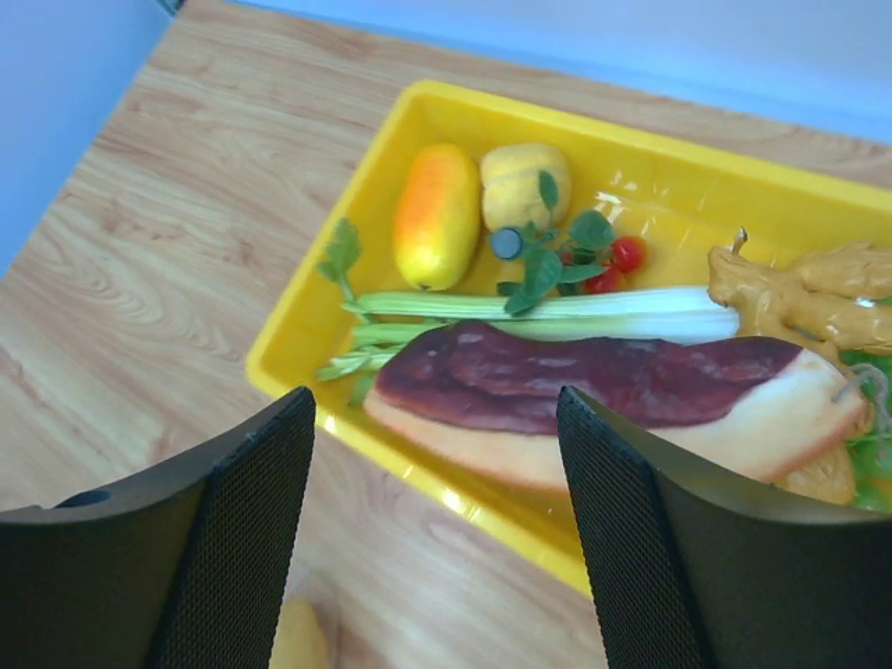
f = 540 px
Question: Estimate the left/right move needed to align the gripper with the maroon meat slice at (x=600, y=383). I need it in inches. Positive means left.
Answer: -3.1

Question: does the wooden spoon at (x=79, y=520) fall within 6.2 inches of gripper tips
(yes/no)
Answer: Can't see any wooden spoon.

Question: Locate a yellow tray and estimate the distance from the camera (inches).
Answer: (x=310, y=314), 15.0 inches

